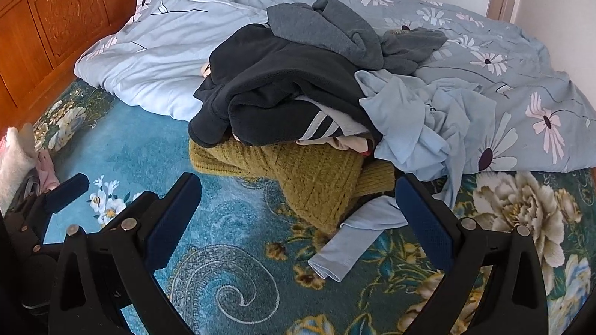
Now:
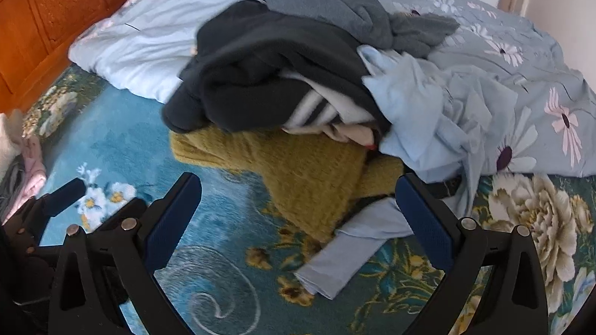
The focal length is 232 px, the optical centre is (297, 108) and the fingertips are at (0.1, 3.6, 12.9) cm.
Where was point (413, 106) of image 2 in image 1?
[399, 119]
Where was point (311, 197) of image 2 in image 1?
[320, 196]
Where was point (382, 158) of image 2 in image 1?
[377, 162]
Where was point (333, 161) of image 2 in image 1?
[336, 166]
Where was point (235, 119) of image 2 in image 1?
[257, 135]
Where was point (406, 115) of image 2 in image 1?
[394, 127]
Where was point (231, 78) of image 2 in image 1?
[252, 102]
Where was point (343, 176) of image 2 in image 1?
[345, 178]
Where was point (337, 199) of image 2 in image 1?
[341, 197]
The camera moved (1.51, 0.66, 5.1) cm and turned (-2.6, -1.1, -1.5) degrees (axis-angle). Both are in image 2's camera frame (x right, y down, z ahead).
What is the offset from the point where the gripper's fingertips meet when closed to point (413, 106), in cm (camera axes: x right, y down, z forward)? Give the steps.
In image 1: (399, 119)
Lens distortion: small
With the camera's turn undone = (399, 119) rotated by (2.6, 1.1, 1.5) degrees = (404, 111)
Disparity in x = 404 - 413 = -9 px, too small to triangulate
Depth by eye: about 19.1 cm
Right of the camera: about 10.5 cm
Down from the camera: about -0.2 cm
Offset = (right, down, depth) - fingertips = (10.5, -0.2, 19.1) - (0.1, 3.6, 12.9) = (10.4, -3.8, 6.2) cm
Would closing now pinch that exact spot? no
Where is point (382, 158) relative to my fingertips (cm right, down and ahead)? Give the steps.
In image 1: (377, 162)
Lens distortion: small
With the camera's turn undone = (377, 162) rotated by (2.6, 1.1, 1.5) degrees = (380, 153)
Disparity in y = 153 - 158 = -5 px, too small to triangulate
Depth by eye: about 23.5 cm
Right of the camera: about 9.2 cm
Down from the camera: about 5.4 cm
Offset = (right, down, depth) - fingertips = (9.2, 5.4, 23.5) - (0.1, 3.6, 12.9) = (9.1, 1.8, 10.6) cm
Would closing now pinch that exact spot? no
